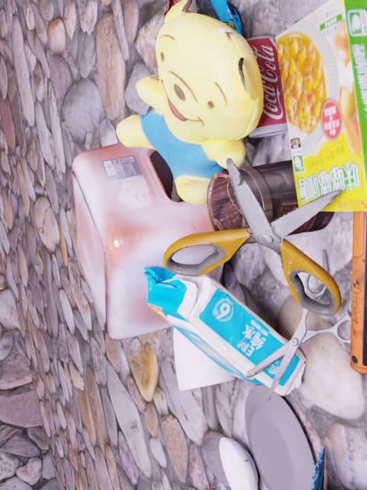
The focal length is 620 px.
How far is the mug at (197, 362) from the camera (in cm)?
90.8
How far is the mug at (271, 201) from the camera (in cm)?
65.1
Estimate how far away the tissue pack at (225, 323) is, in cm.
73.0
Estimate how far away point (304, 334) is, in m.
0.66
